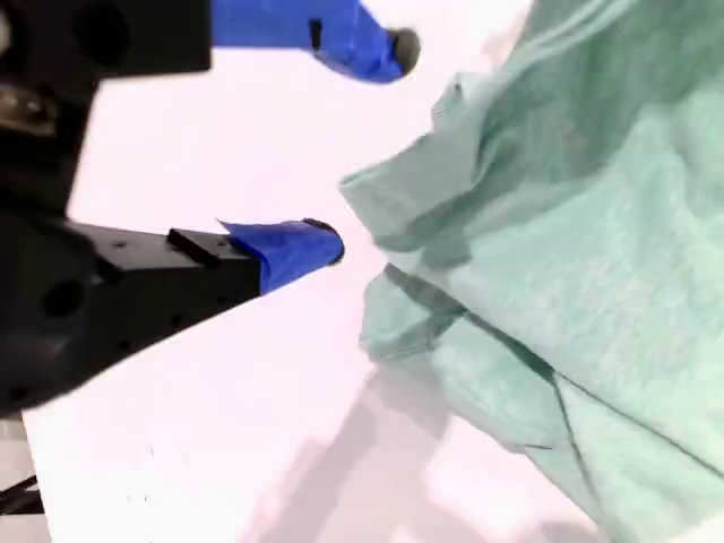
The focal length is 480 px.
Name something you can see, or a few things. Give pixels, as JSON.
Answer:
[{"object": "t-shirt", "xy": [589, 226]}]

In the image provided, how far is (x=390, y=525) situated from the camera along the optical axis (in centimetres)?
18.2

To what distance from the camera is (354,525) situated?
191mm

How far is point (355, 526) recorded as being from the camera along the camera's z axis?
0.191 m

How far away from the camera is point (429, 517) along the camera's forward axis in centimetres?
17.4
